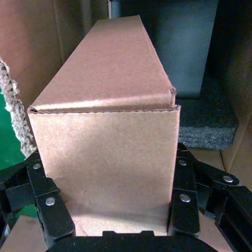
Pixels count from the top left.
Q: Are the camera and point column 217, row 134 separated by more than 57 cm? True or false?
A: False.
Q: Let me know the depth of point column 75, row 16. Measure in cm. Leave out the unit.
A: 35.1
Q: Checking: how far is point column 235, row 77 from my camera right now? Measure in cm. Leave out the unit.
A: 39.8
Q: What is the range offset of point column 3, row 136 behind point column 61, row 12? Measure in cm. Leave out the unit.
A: 86.4
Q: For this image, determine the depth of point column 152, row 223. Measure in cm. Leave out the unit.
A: 11.2
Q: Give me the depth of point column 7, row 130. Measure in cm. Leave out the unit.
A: 114.1
